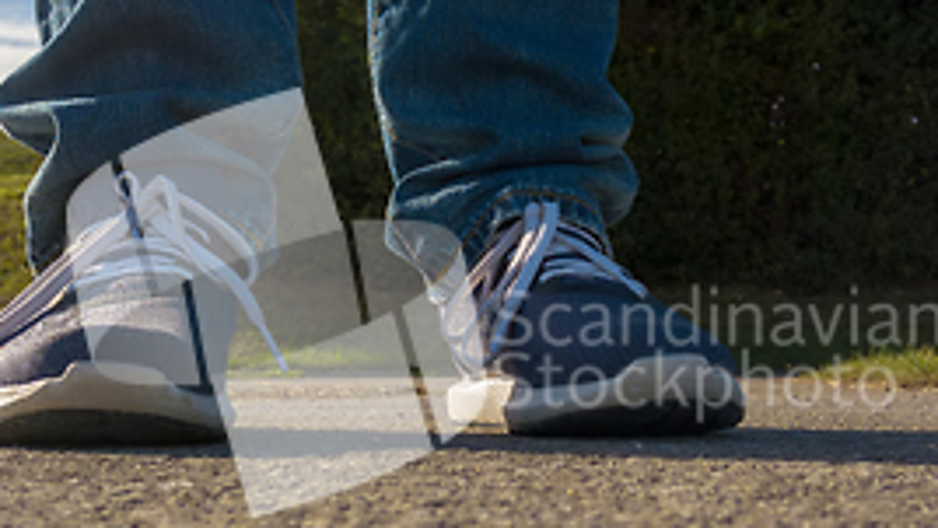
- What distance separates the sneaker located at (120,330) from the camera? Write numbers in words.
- Eight hundred nine millimetres
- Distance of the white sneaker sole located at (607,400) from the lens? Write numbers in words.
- Eight hundred thirty-six millimetres
